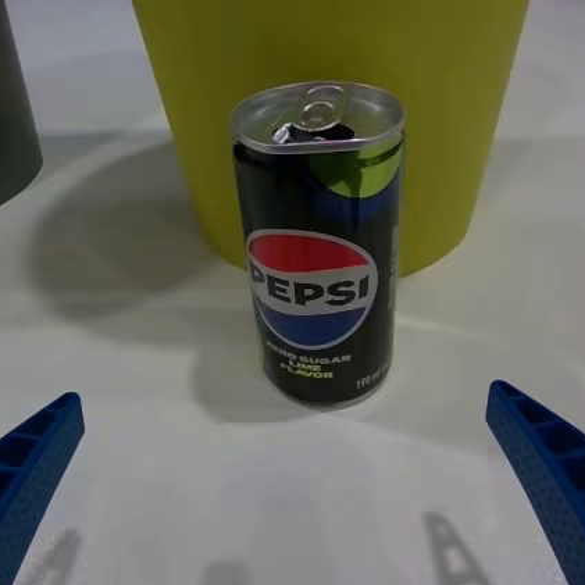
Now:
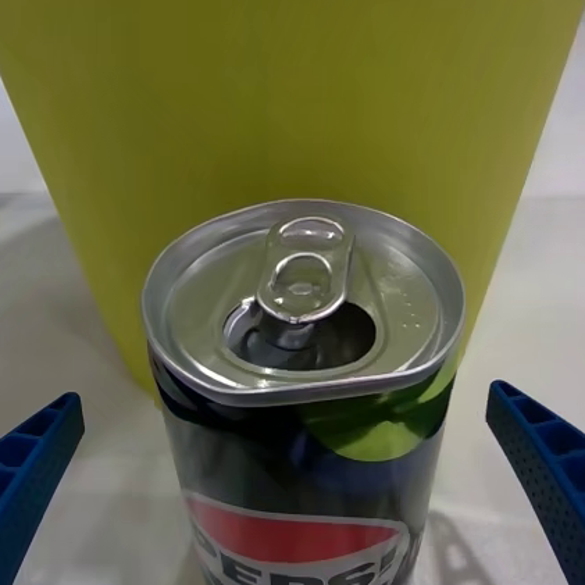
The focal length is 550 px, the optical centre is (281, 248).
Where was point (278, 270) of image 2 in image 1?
[305, 110]
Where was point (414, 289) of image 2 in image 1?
[379, 119]
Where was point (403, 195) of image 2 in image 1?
[393, 89]
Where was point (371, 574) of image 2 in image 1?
[353, 292]
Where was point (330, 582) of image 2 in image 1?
[328, 290]
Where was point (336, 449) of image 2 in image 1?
[328, 188]
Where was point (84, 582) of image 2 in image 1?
[178, 351]
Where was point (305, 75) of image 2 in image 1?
[327, 6]
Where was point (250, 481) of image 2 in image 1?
[284, 209]
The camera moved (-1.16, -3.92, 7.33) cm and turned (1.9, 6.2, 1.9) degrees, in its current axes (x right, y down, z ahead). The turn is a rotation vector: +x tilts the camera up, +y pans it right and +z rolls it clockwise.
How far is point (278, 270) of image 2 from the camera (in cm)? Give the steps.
Same point in image 1: (305, 110)
Lens distortion: small
With the camera's turn undone = (305, 110) rotated by (-1.9, -6.2, -1.9) degrees = (241, 129)
Shift in y = 129 - 270 = -141 px
Pixels from centre = 129 - 248 = -119 px
Depth = (focal length * move down - pixels from centre * move ahead) / shift = (550 * (-3.92) - (-119) * 7.33) / (-141) = (-2156 - (-872.27)) / (-141) = -1283.73 / (-141) = 9.1 cm
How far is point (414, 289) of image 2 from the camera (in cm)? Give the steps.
Same point in image 1: (379, 119)
Lens distortion: small
With the camera's turn undone = (379, 119) rotated by (-1.9, -6.2, -1.9) degrees = (314, 137)
Shift in y = 137 - 289 = -152 px
Pixels from centre = 137 - 248 = -111 px
Depth = (focal length * move down - pixels from centre * move ahead) / shift = (550 * (-3.92) - (-111) * 7.33) / (-152) = (-2156 - (-813.63)) / (-152) = -1342.37 / (-152) = 8.8 cm
